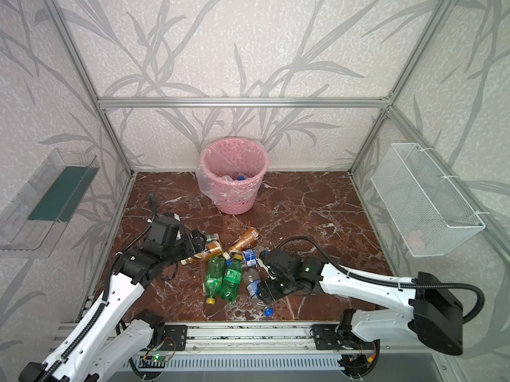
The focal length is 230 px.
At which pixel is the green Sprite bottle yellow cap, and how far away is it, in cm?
(233, 274), 82.4 cm
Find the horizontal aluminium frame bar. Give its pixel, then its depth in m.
(102, 102), 0.963 m
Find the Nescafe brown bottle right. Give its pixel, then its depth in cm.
(247, 239), 92.7 cm
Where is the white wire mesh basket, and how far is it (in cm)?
(430, 221), 78.1 cm
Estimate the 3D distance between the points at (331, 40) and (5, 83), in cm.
98.8
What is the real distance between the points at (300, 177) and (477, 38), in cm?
74.8
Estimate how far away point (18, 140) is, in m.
0.631
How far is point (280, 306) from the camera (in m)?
0.814
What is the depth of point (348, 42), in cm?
83.0
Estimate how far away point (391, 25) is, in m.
0.786
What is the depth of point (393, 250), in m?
0.981
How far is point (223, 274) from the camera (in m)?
0.843
